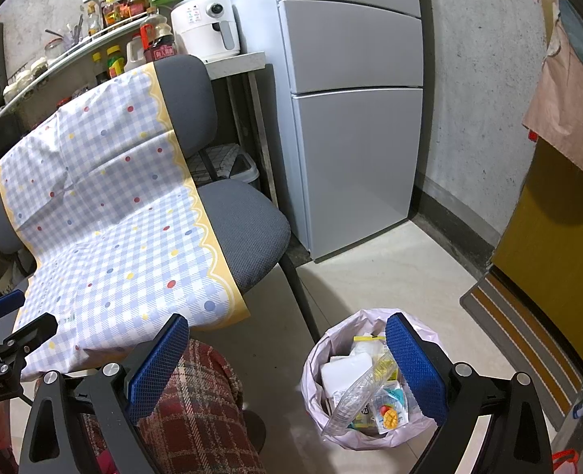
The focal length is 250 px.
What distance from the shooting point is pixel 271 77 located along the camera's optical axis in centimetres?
62.7

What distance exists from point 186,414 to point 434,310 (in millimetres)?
794

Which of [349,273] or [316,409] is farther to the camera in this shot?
[349,273]

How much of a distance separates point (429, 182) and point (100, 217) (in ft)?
3.95

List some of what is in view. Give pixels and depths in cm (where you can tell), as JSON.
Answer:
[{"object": "trash bin", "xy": [315, 380]}, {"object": "striped doormat", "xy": [526, 336]}, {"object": "lined bin", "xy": [368, 376], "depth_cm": 37.6}]

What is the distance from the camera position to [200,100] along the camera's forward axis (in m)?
0.50

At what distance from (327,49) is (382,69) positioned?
0.650 feet

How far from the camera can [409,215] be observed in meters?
1.08

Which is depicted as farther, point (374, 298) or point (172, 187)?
point (374, 298)

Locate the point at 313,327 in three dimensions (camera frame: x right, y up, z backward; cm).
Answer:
(4.8, -19.0, -50.2)

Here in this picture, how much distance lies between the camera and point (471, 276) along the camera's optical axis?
79.6 cm

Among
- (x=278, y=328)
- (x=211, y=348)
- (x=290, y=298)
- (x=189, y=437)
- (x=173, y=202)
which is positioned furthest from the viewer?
(x=290, y=298)

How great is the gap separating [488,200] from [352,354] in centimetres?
74.3

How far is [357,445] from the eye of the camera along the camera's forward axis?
0.914 feet

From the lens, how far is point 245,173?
0.80 meters

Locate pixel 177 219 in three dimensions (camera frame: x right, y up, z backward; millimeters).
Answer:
(-234, 38, -476)

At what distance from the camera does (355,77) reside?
568 mm

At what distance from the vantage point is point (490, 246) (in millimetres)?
738
